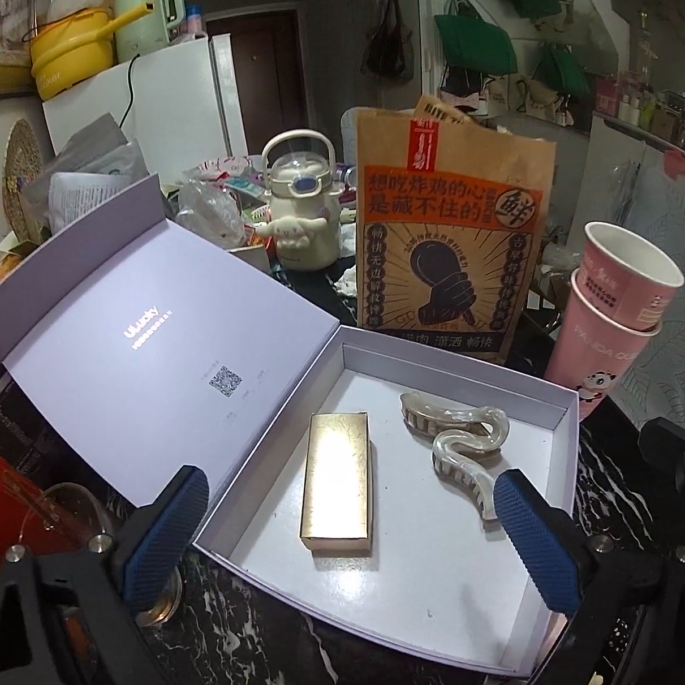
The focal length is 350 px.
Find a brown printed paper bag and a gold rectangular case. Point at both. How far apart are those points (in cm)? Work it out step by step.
Brown printed paper bag: at (452, 241), depth ≈ 24.8 cm
Gold rectangular case: at (337, 481), depth ≈ 22.7 cm
Difference across the image ≈ 19.6 cm
Depth difference = 24.8 - 22.7 = 2.1 cm
Distance = √(difference across the image² + depth difference²) = √(19.6² + 2.1²) = 19.7 cm
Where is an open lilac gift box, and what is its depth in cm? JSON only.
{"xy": [453, 580], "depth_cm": 20.6}
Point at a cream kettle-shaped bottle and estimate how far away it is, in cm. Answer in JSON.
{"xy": [302, 207], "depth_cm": 39.3}
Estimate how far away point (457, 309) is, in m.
0.289
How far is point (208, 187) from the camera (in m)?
0.359
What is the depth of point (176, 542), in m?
0.081
